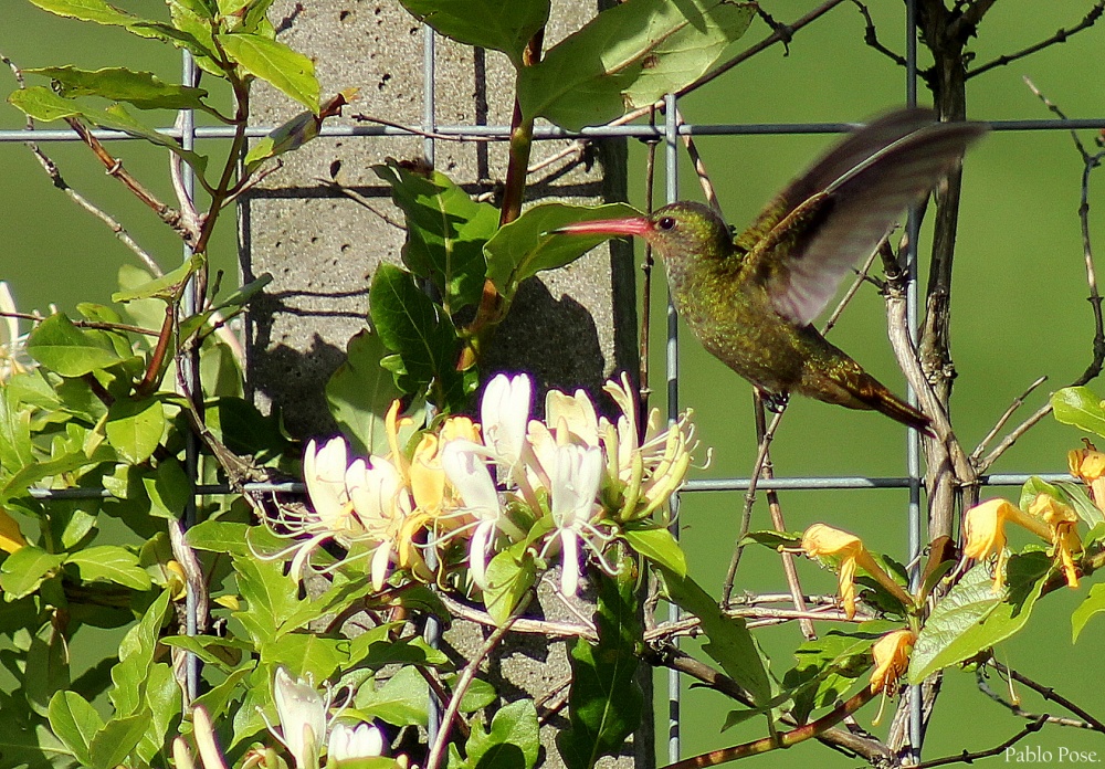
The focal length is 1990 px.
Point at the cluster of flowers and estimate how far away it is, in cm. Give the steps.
Location: (495, 484)
Opposite edges: (280, 520), (694, 448)
Size in the image = sqrt((694 - 280)^2 + (520 - 448)^2) = 420 px
Physical size: about 8.2 cm
Depth = focal length * physical size / size in the image = 1990 * 8.2 / 420 = 38.9 cm
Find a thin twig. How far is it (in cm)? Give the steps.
Location: (748, 506)
Opposite edges: (722, 603), (783, 407)
Size in the image = sqrt((783 - 722)^2 + (603 - 407)^2) = 205 px
Physical size: about 4.7 cm
Depth = focal length * physical size / size in the image = 1990 * 4.7 / 205 = 45.6 cm
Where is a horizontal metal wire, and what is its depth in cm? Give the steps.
Location: (686, 488)
Opposite edges: (37, 496), (1065, 473)
Size in the image = sqrt((1065 - 37)^2 + (496 - 473)^2) = 1028 px
Physical size: about 23.8 cm
Depth = focal length * physical size / size in the image = 1990 * 23.8 / 1028 = 46.1 cm
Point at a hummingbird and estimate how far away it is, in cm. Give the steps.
Location: (798, 261)
Opposite edges: (702, 344), (980, 125)
Size in the image = sqrt((980 - 702)^2 + (344 - 125)^2) = 354 px
Physical size: about 8.5 cm
Depth = focal length * physical size / size in the image = 1990 * 8.5 / 354 = 47.8 cm
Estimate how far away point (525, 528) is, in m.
0.389
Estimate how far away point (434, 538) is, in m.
0.396
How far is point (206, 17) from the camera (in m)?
0.419
